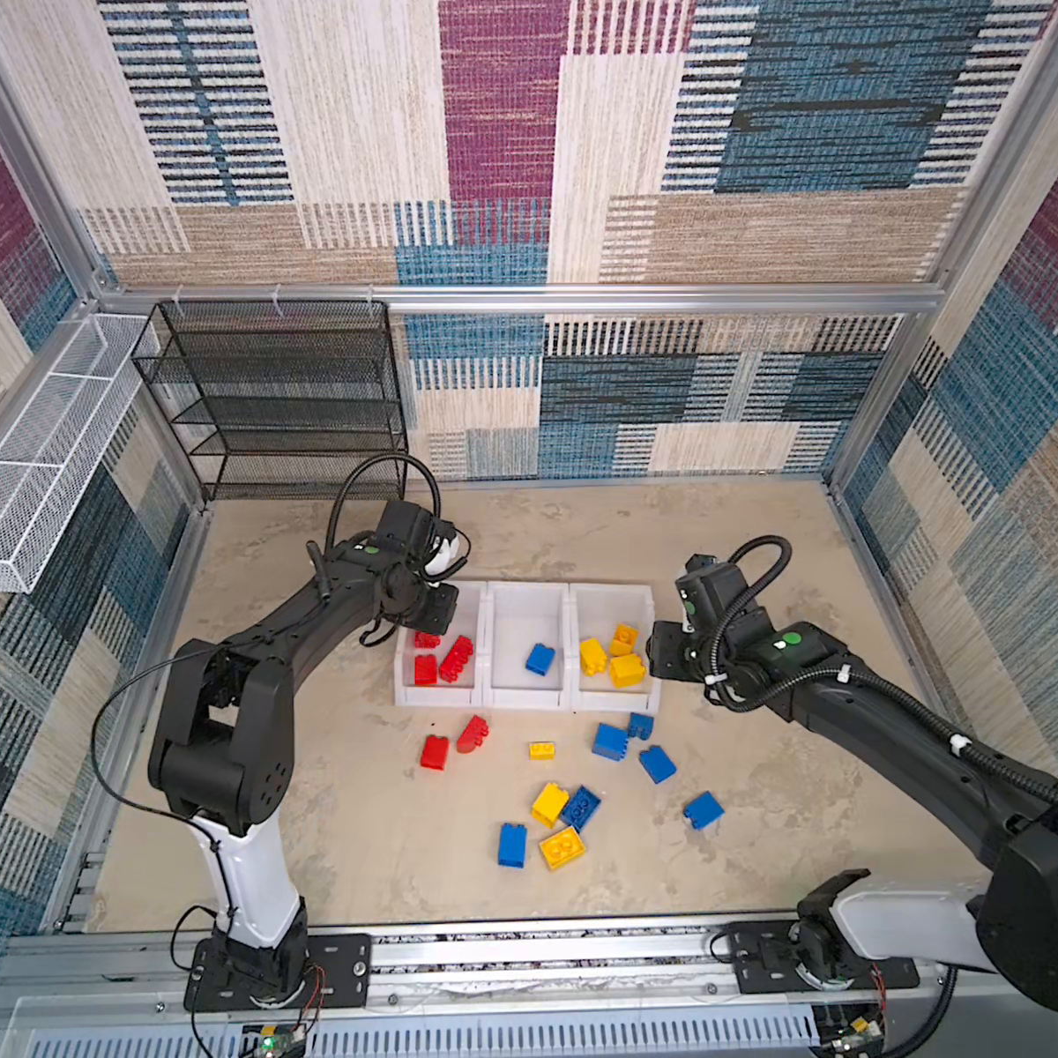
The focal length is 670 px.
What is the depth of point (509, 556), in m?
1.133
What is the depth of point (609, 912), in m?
0.787
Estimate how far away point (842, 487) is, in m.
1.250
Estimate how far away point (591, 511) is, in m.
1.190
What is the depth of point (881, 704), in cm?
52.4
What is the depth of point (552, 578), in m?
1.091
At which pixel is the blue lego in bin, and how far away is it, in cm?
(540, 659), 99.5 cm
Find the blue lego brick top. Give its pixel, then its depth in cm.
(639, 725), 90.9 cm
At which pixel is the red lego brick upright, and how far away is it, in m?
(435, 751), 0.922 m
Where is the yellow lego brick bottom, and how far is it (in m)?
(552, 800), 0.845 m
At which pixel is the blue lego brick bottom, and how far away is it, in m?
(578, 814), 0.845 m
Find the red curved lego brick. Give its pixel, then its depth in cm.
(474, 733), 90.4 cm
